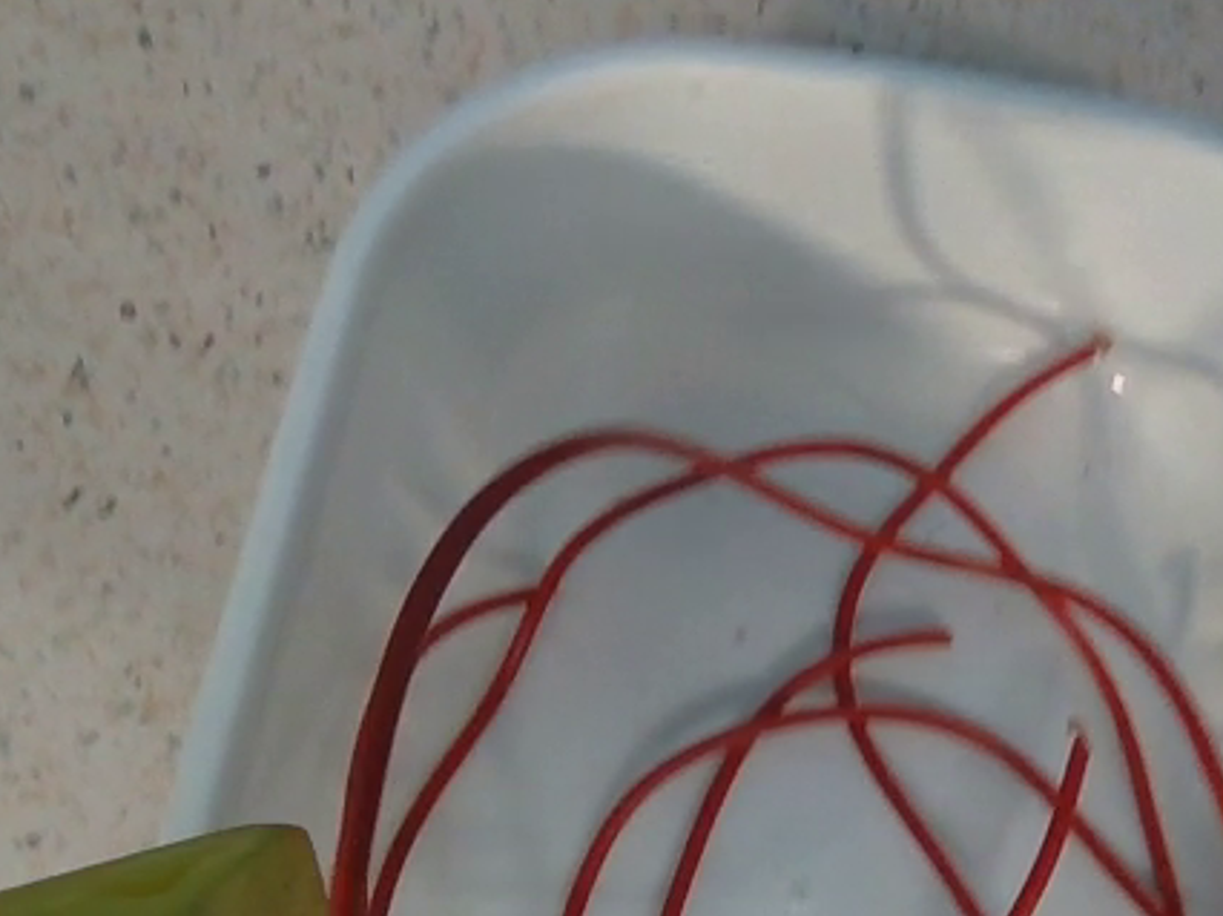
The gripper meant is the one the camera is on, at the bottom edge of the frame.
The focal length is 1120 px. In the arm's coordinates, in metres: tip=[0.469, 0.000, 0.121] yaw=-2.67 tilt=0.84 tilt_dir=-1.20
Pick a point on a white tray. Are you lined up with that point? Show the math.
White tray: pixel (736, 248)
Spot straight below the gripper: (722, 901)
Gap right in the picture ~ -0.002 m
Gap up in the picture ~ 0.113 m
Picture right, in the arm's axes = (cos(yaw), sin(yaw)) = (cos(-2.67), sin(-2.67)) = (-0.891, -0.454)
Picture up, in the arm's axes = (-sin(yaw), cos(yaw)) = (0.454, -0.891)
Move = gap right * picture right + gap up * picture up = -0.002 * (-0.891, -0.454) + 0.113 * (0.454, -0.891) = (0.053, -0.100) m
New position = tip + move = (0.469, 0.000) + (0.053, -0.100) = (0.522, -0.100) m
Length of the move = sqrt(0.053**2 + (-0.100)**2) = 0.113 m
Lined up (within 0.02 m)? 0.113 >= 0.02, so no
